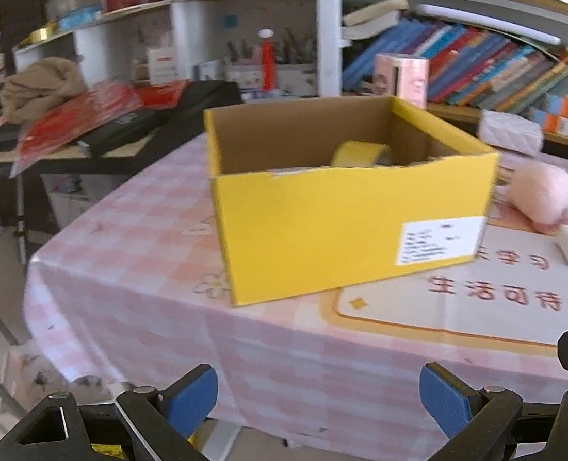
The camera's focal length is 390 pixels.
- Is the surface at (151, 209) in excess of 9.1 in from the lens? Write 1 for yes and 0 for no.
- 1
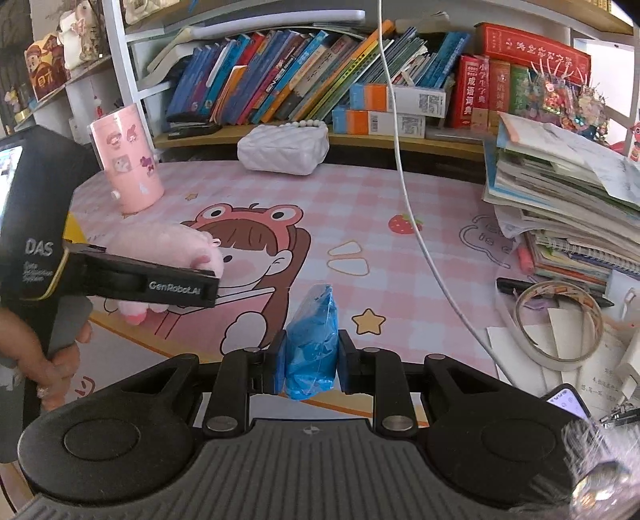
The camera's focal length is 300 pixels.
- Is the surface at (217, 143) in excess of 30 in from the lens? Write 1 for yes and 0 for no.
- 0
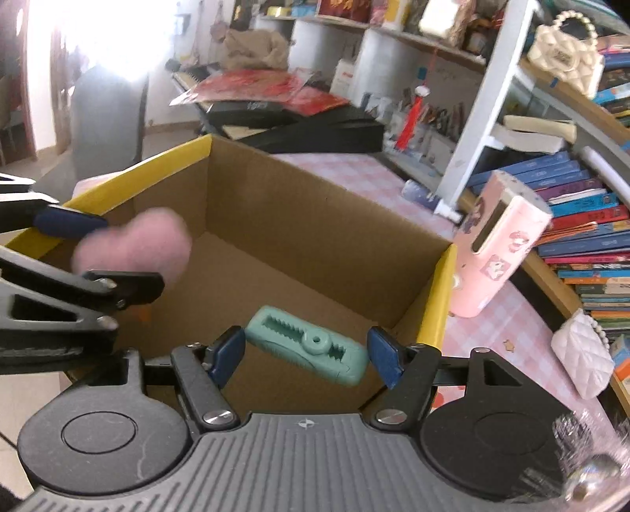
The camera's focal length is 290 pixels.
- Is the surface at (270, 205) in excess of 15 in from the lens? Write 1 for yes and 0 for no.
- 0
